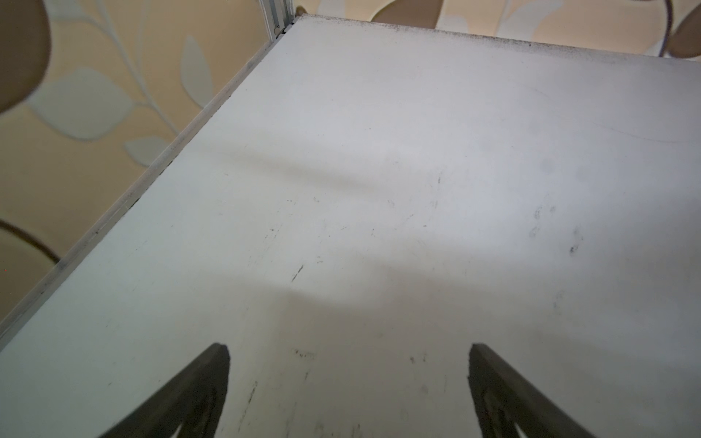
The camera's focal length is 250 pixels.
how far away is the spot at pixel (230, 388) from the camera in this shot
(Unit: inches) about 5.0 inches
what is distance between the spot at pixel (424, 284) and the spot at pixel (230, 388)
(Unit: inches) about 4.7 inches
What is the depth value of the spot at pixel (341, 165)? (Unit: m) about 0.205 meters
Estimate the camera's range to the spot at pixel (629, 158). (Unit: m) about 0.201 meters
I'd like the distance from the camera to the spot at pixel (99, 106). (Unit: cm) about 21.0 centimeters
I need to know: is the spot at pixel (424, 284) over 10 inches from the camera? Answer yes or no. no
